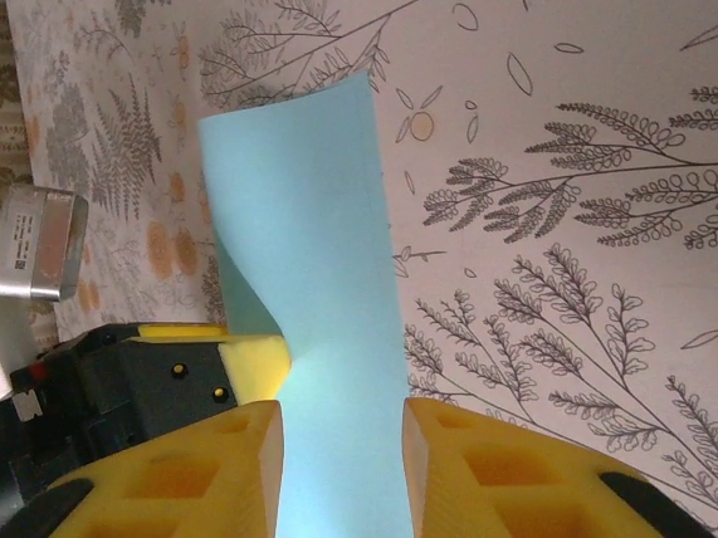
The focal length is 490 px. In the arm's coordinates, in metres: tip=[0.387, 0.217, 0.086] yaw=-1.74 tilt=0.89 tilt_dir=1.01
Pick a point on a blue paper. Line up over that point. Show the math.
Blue paper: at (309, 236)
Spot straight below the gripper: (529, 336)
Offset right in the image: about -0.098 m
Offset up in the image: about 0.020 m
Image right, in the arm's axes = (cos(yaw), sin(yaw)) = (cos(-1.74), sin(-1.74)) = (-0.168, -0.986)
Image up, in the arm's axes = (-sin(yaw), cos(yaw)) = (0.986, -0.168)
Move = offset right * image right + offset up * image up = -0.098 * (-0.168, -0.986) + 0.020 * (0.986, -0.168) = (0.036, 0.093) m
Target = tip + move = (0.387, 0.217) + (0.036, 0.093) = (0.423, 0.310) m
Distance to move = sqrt(0.036^2 + 0.093^2) = 0.100 m
Lined up already (within 0.02 m)? 0.100 >= 0.02, so no
